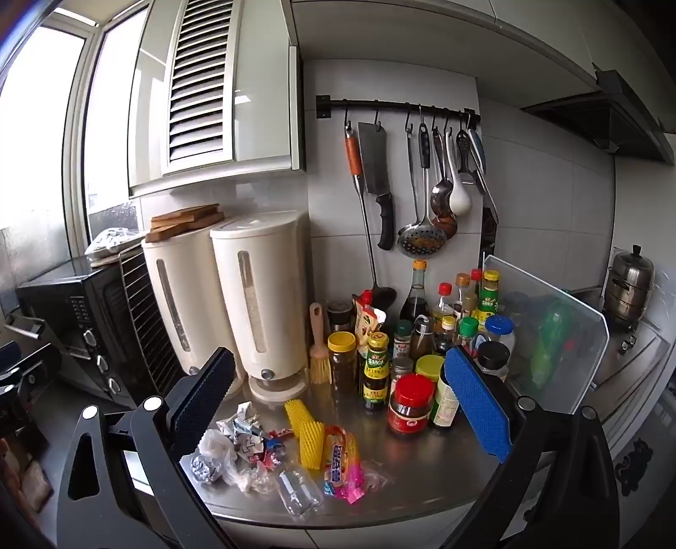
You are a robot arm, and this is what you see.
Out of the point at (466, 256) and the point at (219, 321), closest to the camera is the point at (219, 321).
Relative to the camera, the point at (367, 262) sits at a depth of 614 mm.
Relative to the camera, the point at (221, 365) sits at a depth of 96 mm.
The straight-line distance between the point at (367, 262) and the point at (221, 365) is 537 mm.
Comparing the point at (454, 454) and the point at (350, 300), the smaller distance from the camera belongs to the point at (454, 454).
